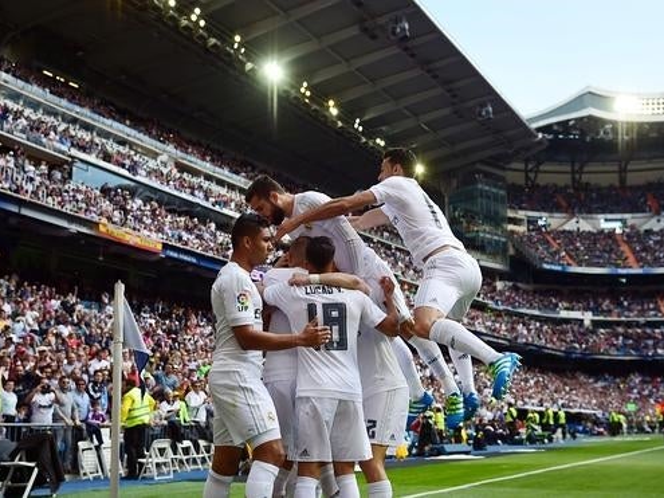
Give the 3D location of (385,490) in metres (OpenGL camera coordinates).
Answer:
(0.40, -1.79, -6.14)

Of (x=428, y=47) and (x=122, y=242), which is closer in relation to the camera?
(x=122, y=242)

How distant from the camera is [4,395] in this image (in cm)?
1476

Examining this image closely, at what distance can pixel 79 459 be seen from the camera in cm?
1571

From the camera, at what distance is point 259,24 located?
3613 cm

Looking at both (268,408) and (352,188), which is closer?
(268,408)

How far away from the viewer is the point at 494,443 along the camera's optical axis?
32797 mm

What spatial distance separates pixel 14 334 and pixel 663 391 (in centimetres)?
5555

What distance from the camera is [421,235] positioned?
7303mm

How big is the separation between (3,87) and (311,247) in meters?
25.6

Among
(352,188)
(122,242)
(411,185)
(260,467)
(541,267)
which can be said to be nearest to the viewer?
(260,467)

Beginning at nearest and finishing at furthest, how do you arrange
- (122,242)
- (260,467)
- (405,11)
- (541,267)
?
(260,467)
(122,242)
(405,11)
(541,267)

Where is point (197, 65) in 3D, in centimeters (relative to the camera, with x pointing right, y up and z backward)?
(-616, 845, -3798)

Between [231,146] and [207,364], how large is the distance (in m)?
22.1

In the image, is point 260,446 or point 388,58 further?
point 388,58

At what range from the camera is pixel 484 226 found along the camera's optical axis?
61.4 meters

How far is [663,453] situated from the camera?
74.2 feet

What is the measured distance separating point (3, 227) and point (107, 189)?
4.41 m

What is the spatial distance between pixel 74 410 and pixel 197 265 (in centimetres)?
1656

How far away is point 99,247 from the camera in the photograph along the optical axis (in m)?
30.4

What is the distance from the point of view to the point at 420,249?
7.32 metres

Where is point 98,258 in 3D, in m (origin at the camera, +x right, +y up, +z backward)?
(-8.87, -0.36, -31.41)

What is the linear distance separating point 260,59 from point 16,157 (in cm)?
1471
